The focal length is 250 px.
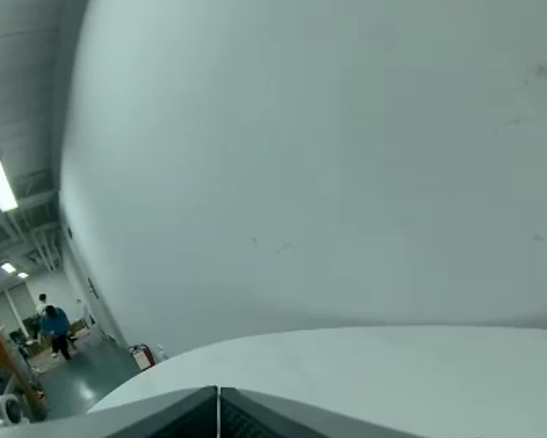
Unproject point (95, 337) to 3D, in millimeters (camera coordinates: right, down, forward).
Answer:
(-3248, 2099, 3421)

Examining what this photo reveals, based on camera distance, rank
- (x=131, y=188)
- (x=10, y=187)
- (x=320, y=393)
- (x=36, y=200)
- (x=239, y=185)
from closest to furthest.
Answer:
(x=320, y=393)
(x=239, y=185)
(x=131, y=188)
(x=10, y=187)
(x=36, y=200)

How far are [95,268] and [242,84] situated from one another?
249.0cm

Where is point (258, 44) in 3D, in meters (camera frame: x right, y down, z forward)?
(-0.016, -0.332, 0.442)

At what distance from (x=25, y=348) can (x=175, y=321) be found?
4.57 metres

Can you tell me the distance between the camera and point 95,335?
343.5cm

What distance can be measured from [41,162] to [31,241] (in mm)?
1887

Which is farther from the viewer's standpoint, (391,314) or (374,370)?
(391,314)

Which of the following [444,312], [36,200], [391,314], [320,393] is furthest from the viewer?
[36,200]

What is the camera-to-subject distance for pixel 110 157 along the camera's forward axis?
1018mm

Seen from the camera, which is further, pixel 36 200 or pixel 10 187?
pixel 36 200

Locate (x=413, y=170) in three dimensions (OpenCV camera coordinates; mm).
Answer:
(206, -75, 357)

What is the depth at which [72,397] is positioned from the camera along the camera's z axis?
1730 millimetres

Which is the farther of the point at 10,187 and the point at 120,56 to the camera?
the point at 10,187

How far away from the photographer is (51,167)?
235.9 centimetres

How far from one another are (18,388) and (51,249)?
3.05m

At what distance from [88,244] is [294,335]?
7.594ft

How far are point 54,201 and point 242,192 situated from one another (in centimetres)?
377.7

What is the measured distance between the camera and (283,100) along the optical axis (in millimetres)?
451

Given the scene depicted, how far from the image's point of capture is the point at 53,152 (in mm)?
2047

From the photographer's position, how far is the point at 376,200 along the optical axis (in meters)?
0.40

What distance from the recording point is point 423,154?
34.3 cm

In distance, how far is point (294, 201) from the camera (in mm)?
497
